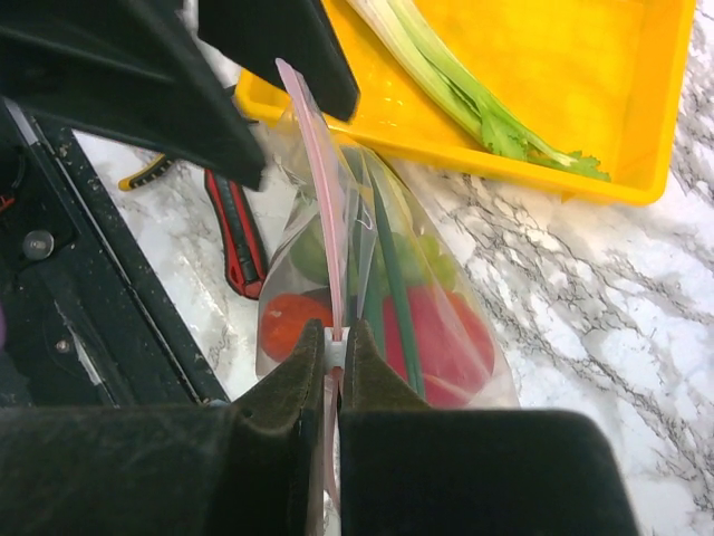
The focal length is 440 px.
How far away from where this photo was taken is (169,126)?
0.13 metres

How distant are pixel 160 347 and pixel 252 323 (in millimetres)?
91

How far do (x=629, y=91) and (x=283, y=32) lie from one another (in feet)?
1.36

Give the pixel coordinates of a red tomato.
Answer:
(441, 335)

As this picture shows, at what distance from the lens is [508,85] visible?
17.15 inches

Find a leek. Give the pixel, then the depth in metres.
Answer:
(463, 94), 0.409 metres

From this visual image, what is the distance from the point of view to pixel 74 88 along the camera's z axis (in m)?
0.13

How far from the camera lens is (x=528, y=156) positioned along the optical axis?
0.40m

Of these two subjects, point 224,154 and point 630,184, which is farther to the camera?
point 630,184

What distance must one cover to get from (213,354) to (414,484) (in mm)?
410

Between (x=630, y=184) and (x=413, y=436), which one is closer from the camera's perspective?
(x=413, y=436)

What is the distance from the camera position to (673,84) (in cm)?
37.3

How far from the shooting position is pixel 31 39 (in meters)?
0.12

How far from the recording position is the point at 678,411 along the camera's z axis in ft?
1.30

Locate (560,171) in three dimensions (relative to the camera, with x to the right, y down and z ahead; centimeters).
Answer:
(16.7, -8.2, 36.3)

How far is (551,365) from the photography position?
0.40 m

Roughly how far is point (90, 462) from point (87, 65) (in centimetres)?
13.0

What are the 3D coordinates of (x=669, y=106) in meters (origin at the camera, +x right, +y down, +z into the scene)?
(0.265, -0.140, 0.371)
